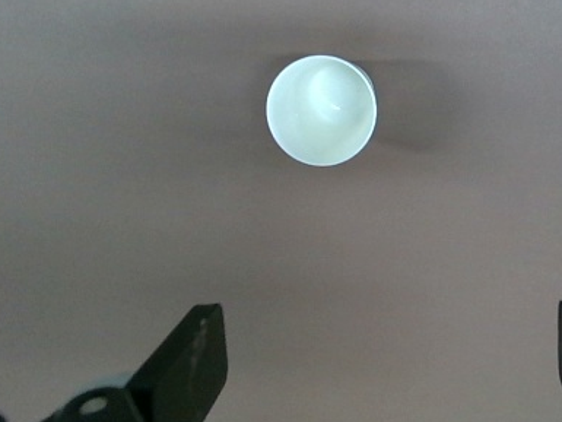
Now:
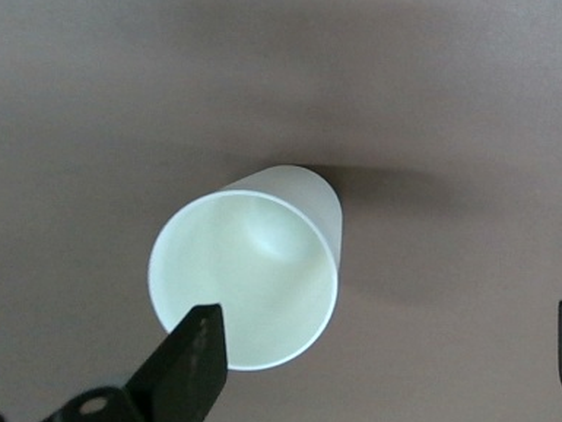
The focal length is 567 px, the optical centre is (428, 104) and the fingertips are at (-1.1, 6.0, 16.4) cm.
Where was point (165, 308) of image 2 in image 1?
[279, 135]
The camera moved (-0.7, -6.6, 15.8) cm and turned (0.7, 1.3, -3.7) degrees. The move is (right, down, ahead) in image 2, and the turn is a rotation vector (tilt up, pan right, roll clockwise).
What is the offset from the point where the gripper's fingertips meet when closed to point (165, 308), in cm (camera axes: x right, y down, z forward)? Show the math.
In image 1: (279, 135)
Lens distortion: small
With the camera's turn undone = (279, 135) rotated by (-0.7, -1.3, 3.7) degrees = (263, 132)
Shift in y = 132 - 308 = -176 px
Pixels from centre = 132 - 104 = 28 px
Depth = (focal length * move down - pixels from centre * move ahead) / shift = (567 * (-6.6) - 28 * 15.8) / (-176) = (-3742.2 - 442.4) / (-176) = -4184.6 / (-176) = 23.8 cm
Right of the camera = (x - centre x) * depth / focal length = (165 - 428) * 23.8 / 567 = -11.0 cm
Down from the camera = (y - centre y) * depth / focal length = (308 - 104) * 23.8 / 567 = 8.6 cm
Offset = (right, down, depth) - fingertips = (-11.0, 8.6, 23.8) - (-1.1, 6.0, 16.4) = (-9.9, 2.6, 7.4) cm
Between the fingers? no
